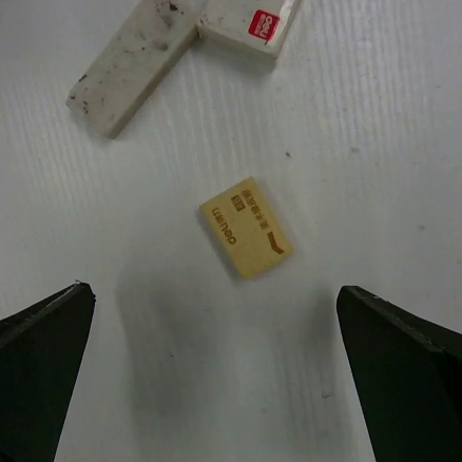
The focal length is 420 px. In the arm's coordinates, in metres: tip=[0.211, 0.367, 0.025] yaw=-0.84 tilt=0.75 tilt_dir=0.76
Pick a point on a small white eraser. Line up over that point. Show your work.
Small white eraser: at (158, 32)
Where the gripper would land: (214, 284)
Offset right in the image: about -0.018 m
Offset up in the image: about 0.092 m
Image right, in the arm's axes = (cos(yaw), sin(yaw)) = (cos(-0.84), sin(-0.84)) = (0.667, -0.745)
Image up, in the arm's axes = (-sin(yaw), cos(yaw)) = (0.745, 0.667)
Move = offset right * image right + offset up * image up = -0.018 * (0.667, -0.745) + 0.092 * (0.745, 0.667) = (0.057, 0.075) m
Target = tip + move = (0.211, 0.367) + (0.057, 0.075) = (0.268, 0.442) m
Distance to move = sqrt(0.057^2 + 0.075^2) = 0.094 m
Lined up to begin with (within 0.02 m)? 0.094 >= 0.02, so no
